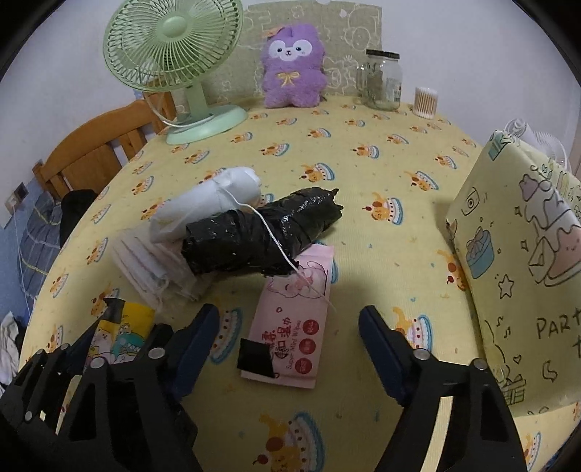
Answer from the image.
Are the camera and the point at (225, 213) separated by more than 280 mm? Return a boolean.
false
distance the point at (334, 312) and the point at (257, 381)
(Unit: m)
0.060 m
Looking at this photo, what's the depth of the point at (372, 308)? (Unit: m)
0.101 m
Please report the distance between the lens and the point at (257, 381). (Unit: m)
0.105 m
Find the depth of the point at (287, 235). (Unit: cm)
12.9 cm
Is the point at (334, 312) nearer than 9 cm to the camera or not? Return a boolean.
false
